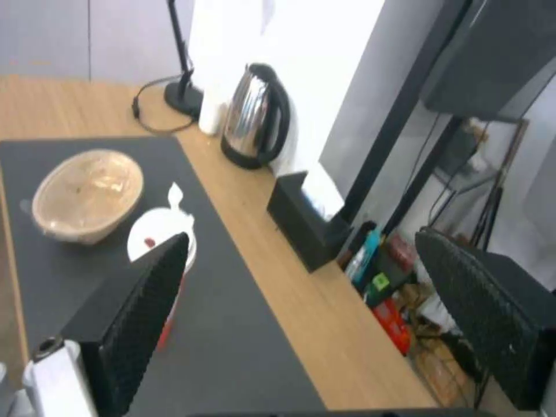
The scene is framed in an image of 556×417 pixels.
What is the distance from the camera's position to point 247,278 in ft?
2.187

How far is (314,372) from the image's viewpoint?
595mm

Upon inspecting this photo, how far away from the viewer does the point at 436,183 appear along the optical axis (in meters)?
1.611

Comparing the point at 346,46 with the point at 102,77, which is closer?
the point at 346,46

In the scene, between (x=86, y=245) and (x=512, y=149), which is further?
(x=512, y=149)

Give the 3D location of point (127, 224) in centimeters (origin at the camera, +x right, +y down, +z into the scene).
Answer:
(-33.4, 2.4, 61.9)

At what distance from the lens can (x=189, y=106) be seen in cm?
98.0

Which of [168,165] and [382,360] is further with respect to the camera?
[168,165]

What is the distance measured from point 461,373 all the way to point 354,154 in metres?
1.590

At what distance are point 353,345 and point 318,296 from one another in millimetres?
122

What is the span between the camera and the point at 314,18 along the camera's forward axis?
79.4cm

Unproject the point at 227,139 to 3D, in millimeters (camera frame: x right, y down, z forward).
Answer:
(-164, -171, 911)

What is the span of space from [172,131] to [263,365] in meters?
0.613

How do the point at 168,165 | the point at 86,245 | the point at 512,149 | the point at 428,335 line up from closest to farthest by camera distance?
the point at 86,245
the point at 168,165
the point at 428,335
the point at 512,149

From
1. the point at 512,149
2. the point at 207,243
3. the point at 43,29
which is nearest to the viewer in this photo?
the point at 207,243

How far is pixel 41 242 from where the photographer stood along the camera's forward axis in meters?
0.515

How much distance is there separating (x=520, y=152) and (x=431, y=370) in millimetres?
1711

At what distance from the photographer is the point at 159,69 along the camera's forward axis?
4.472ft

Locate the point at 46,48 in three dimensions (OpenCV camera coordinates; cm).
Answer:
(-97.3, -51.0, 116.7)

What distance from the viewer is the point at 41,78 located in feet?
2.573

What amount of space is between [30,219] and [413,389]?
2.881 ft

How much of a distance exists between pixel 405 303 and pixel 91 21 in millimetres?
2025

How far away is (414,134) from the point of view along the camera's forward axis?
1.043m
